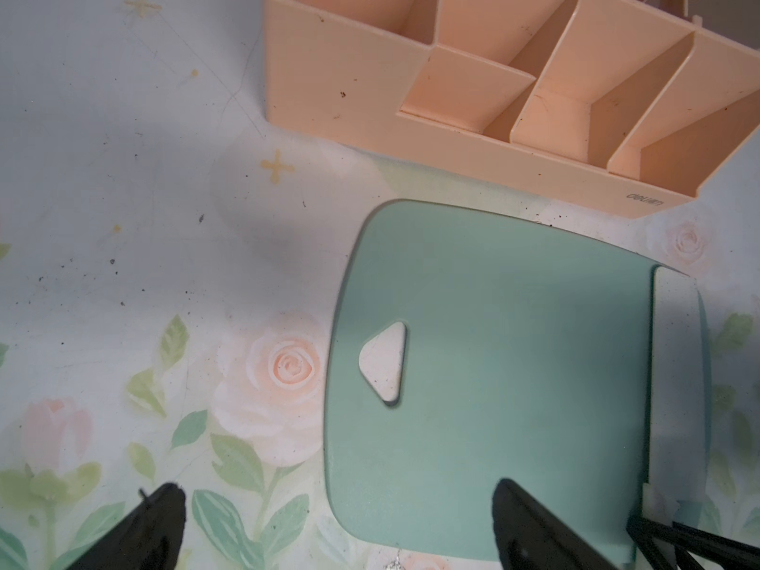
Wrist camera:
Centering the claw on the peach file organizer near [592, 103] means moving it 196 mm to the right and 99 mm up.
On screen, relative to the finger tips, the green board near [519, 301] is higher.
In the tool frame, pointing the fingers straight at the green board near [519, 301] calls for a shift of 145 mm to the right and 35 mm down.
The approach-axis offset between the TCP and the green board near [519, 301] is 165 mm.
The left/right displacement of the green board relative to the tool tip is 145 mm to the right.
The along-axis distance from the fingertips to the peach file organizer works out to 221 mm.
